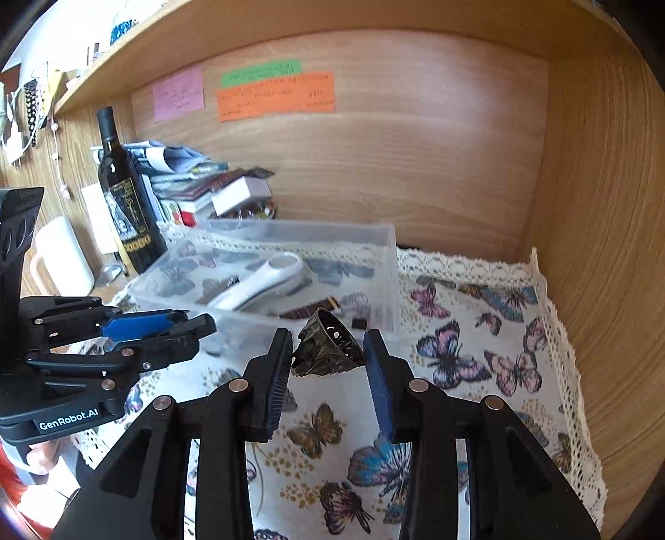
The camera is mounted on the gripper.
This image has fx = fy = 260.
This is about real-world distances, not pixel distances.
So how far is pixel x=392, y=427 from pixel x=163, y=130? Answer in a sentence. It comes to 592 millimeters.
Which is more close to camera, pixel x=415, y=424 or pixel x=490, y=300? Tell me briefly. pixel x=415, y=424
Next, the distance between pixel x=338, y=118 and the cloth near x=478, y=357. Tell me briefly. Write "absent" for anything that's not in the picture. Just about 352 millimeters.
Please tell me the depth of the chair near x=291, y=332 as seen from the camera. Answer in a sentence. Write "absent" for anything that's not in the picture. absent
